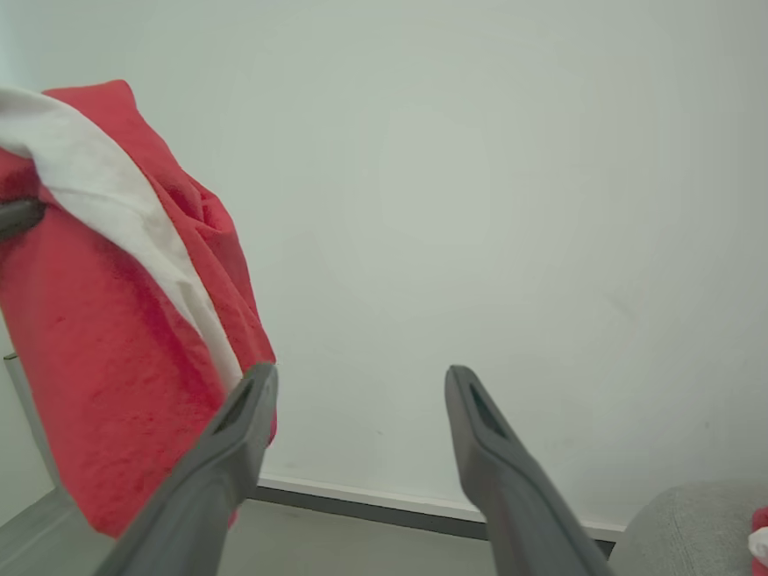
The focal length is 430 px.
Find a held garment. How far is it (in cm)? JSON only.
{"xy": [105, 350], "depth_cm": 16.9}
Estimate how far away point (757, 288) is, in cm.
49.4
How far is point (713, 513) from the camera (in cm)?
34.1
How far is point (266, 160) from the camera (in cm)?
64.2
